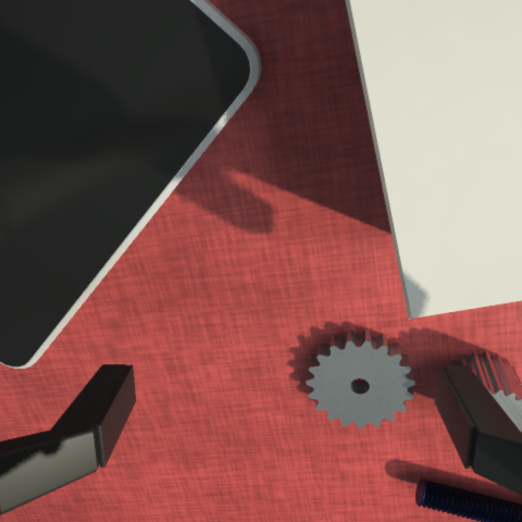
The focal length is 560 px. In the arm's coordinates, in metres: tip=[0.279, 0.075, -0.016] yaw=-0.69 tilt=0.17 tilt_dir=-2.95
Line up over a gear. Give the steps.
Gear: pixel (368, 365)
Where the gripper would land: (303, 278)
Error right in the picture: about 0.023 m
Error up in the picture: about -0.028 m
Picture right, in the arm's axes = (cos(yaw), sin(yaw)) = (cos(-0.69), sin(-0.69)) = (0.771, -0.637)
Picture up, in the arm's axes = (-sin(yaw), cos(yaw)) = (0.637, 0.771)
Move = error right * picture right + error up * picture up = 0.023 * (0.771, -0.637) + (-0.028) * (0.637, 0.771) = (0.000, -0.036) m
New position = tip + move = (0.279, 0.075) + (0.000, -0.036) = (0.279, 0.039) m
Distance to move = sqrt(0.000^2 + (-0.036)^2) = 0.036 m
Lined up before the move (within 0.02 m)? 0.036 >= 0.02, so no
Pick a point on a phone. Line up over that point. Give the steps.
Phone: pixel (67, 151)
Where the gripper would land: (303, 278)
Error right in the picture: about -0.069 m
Error up in the picture: about 0.043 m
Picture right, in the arm's axes = (cos(yaw), sin(yaw)) = (cos(-0.69), sin(-0.69)) = (0.771, -0.637)
Picture up, in the arm's axes = (-sin(yaw), cos(yaw)) = (0.637, 0.771)
Move = error right * picture right + error up * picture up = -0.069 * (0.771, -0.637) + 0.043 * (0.637, 0.771) = (-0.026, 0.077) m
New position = tip + move = (0.279, 0.075) + (-0.026, 0.077) = (0.253, 0.152) m
Distance to move = sqrt((-0.026)^2 + 0.077^2) = 0.081 m
Lined up before the move (within 0.02 m)? 0.081 >= 0.02, so no
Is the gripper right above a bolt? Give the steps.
Bolt: pixel (479, 505)
Where the gripper would land: (303, 278)
Error right in the picture: about 0.066 m
Error up in the picture: about -0.083 m
Picture right, in the arm's axes = (cos(yaw), sin(yaw)) = (cos(-0.69), sin(-0.69)) = (0.771, -0.637)
Picture up, in the arm's axes = (-sin(yaw), cos(yaw)) = (0.637, 0.771)
Move = error right * picture right + error up * picture up = 0.066 * (0.771, -0.637) + (-0.083) * (0.637, 0.771) = (-0.002, -0.106) m
New position = tip + move = (0.279, 0.075) + (-0.002, -0.106) = (0.277, -0.031) m
Distance to move = sqrt((-0.002)^2 + (-0.106)^2) = 0.106 m
Lined up (within 0.02 m)? 0.106 >= 0.02, so no
